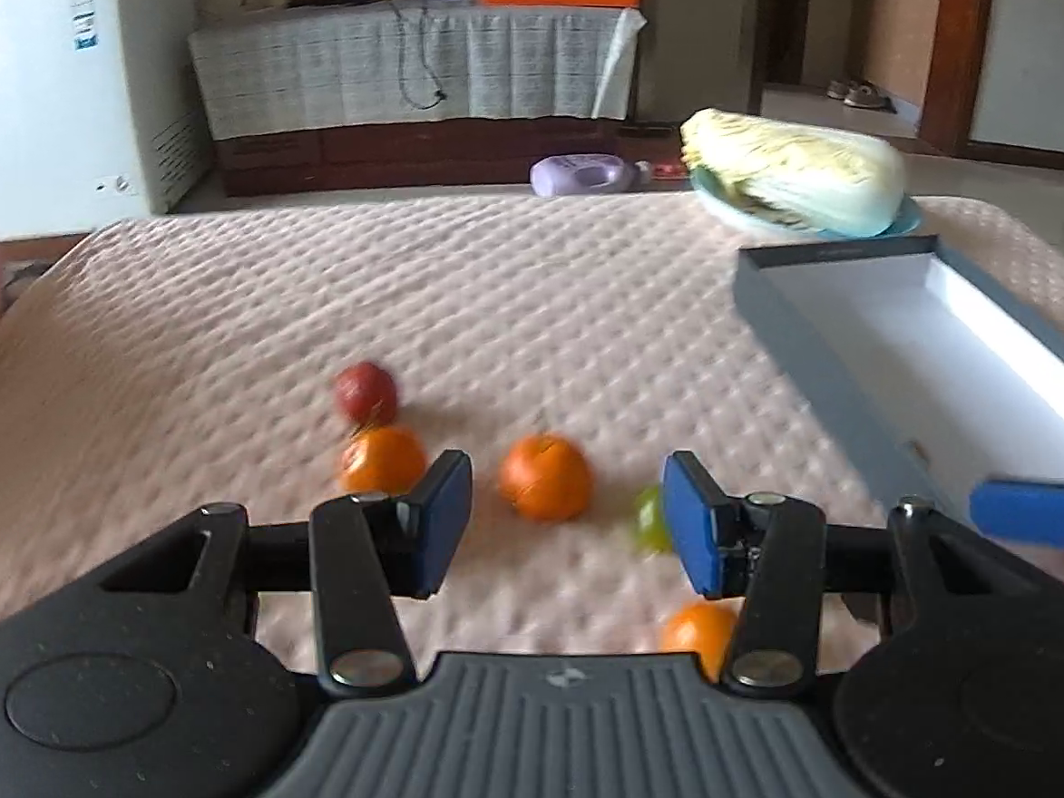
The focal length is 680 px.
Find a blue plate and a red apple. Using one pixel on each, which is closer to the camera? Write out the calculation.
Blue plate: pixel (724, 212), depth ≈ 51.1 cm
Red apple: pixel (366, 392), depth ≈ 31.7 cm
Comparison: 31.7 < 51.1
Answer: red apple
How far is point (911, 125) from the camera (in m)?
2.833
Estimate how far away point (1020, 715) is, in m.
0.045
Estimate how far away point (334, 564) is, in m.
0.081
